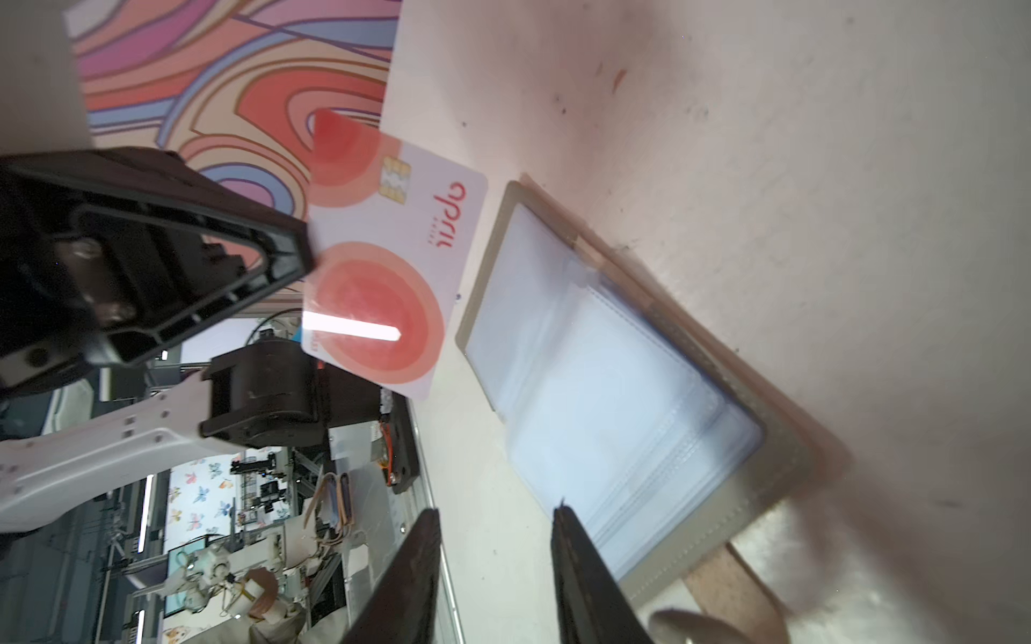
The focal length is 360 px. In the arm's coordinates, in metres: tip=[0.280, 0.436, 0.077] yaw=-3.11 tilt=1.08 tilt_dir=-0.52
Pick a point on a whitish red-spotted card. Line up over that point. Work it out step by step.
Whitish red-spotted card: at (390, 239)
Where the gripper would land: (628, 477)
Offset right in the image ≈ -0.037 m
Offset up in the image ≈ 0.076 m
Image right, in the arm's axes = (cos(yaw), sin(yaw)) = (cos(-3.11), sin(-3.11)) = (-1.000, -0.032)
Image up, in the arm's axes = (-sin(yaw), cos(yaw)) = (0.032, -1.000)
Move = offset right × image right + offset up × image up = -0.037 × (-1.000, -0.032) + 0.076 × (0.032, -1.000) = (0.039, -0.075) m
New position = tip + move = (0.280, 0.436) + (0.039, -0.075) = (0.319, 0.361) m
Distance to move = √(0.039² + (-0.075)²) = 0.085 m
Lined up before the move (within 0.02 m)? 0.085 ≥ 0.02, so no
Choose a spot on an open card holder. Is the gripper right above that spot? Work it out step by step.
Open card holder: at (602, 390)
Where the gripper would land: (628, 477)
Offset right in the image ≈ -0.011 m
Offset up in the image ≈ 0.026 m
Image right, in the arm's axes = (cos(yaw), sin(yaw)) = (cos(-3.11), sin(-3.11)) = (-1.000, -0.032)
Image up, in the arm's axes = (-sin(yaw), cos(yaw)) = (0.032, -1.000)
Move = offset right × image right + offset up × image up = -0.011 × (-1.000, -0.032) + 0.026 × (0.032, -1.000) = (0.012, -0.026) m
New position = tip + move = (0.280, 0.436) + (0.012, -0.026) = (0.292, 0.410) m
Distance to move = √(0.012² + (-0.026)²) = 0.029 m
Lined up (within 0.02 m)? 0.029 ≥ 0.02, so no
